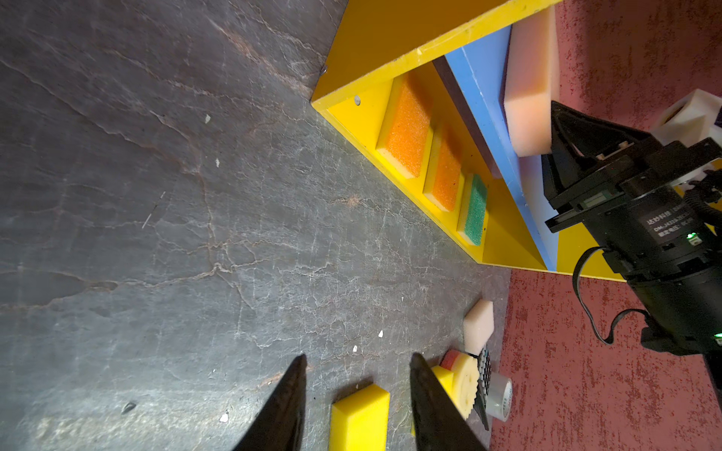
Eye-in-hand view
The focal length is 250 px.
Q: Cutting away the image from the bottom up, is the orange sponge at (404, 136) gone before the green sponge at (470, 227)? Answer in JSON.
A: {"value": "no"}
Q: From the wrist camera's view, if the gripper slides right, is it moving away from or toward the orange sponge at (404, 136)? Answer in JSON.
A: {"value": "toward"}
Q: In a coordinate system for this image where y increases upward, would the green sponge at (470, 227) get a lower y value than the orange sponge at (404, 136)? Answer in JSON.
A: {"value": "yes"}
